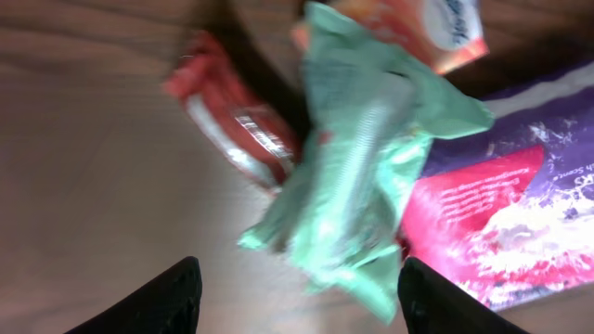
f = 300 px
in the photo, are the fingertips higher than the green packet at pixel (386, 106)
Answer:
no
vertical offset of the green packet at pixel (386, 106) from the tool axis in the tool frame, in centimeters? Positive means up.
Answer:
4.6
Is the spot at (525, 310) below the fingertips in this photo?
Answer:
yes
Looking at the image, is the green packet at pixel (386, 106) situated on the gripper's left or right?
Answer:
right
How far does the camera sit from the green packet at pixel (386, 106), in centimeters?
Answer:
10.3
